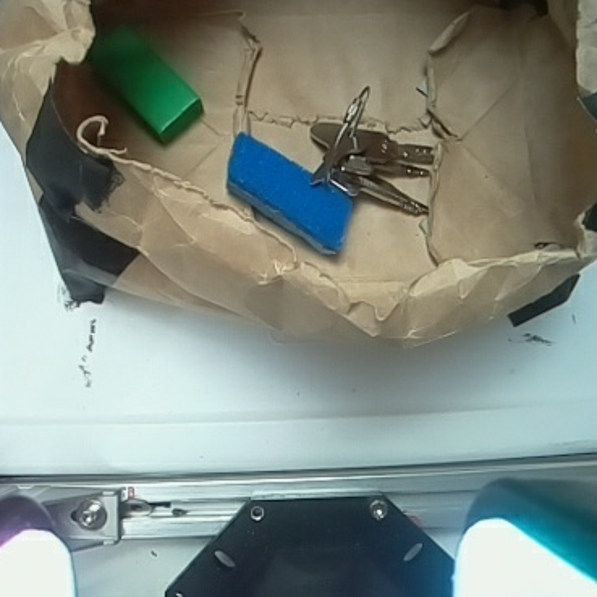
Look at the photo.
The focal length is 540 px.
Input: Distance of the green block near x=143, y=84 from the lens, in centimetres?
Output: 27.7 centimetres
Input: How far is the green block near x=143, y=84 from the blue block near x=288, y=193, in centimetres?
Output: 9.8 centimetres
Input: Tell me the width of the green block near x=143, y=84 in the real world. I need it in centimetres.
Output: 3.0 centimetres
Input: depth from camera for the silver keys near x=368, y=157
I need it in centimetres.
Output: 28.3 centimetres
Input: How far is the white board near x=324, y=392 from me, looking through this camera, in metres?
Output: 0.281 metres
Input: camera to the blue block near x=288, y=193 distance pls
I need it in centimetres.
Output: 26.6 centimetres
